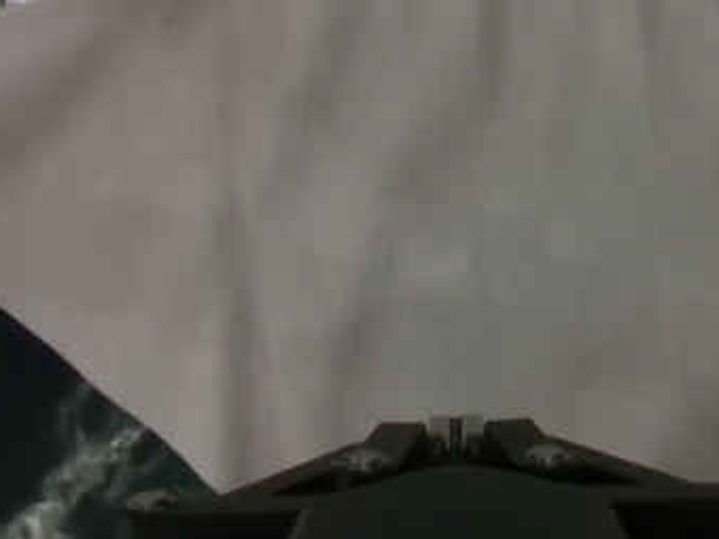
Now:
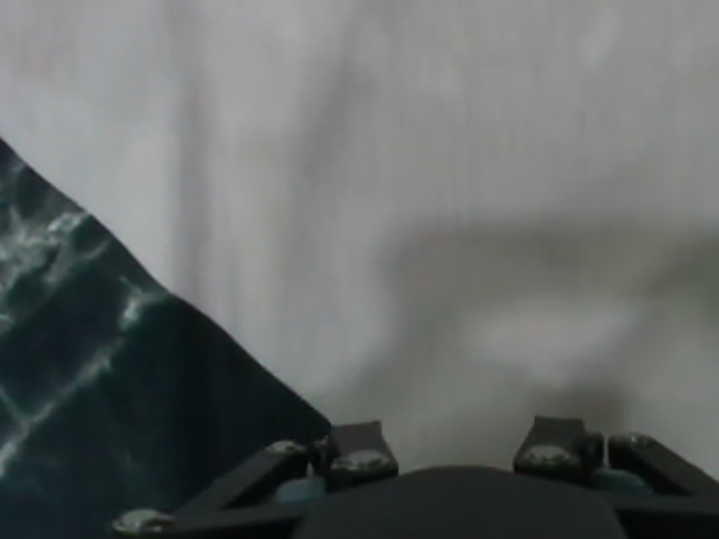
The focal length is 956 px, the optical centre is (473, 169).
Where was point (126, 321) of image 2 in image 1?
hidden
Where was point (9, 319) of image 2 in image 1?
[71, 538]
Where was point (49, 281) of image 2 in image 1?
[110, 497]
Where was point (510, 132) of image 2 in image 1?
[516, 316]
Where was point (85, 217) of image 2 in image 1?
[144, 431]
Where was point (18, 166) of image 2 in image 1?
[84, 389]
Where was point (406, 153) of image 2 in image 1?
[427, 343]
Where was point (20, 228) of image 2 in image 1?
[84, 447]
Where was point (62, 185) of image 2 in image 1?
[123, 402]
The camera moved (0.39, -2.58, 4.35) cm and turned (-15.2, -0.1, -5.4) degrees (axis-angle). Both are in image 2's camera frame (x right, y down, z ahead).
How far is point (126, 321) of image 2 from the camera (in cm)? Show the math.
Match in image 1: hidden, so can't triangulate
Estimated depth ≈ 30.9 cm
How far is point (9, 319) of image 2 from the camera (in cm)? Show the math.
Match in image 1: (71, 538)
Lens distortion: small
Corrected for the turn = (71, 538) rotated by (15.2, 0.1, 5.4) degrees = (76, 232)
Shift in y = 232 - 319 = -87 px
Pixels from centre = 232 - 169 = 63 px
Depth = (focal length × move down - pixels from centre × move ahead) / shift = (956 × (-2.58) - 63 × 4.35) / (-87) = (-2466.48 - 274.05) / (-87) = -2740.53 / (-87) = 31.5 cm
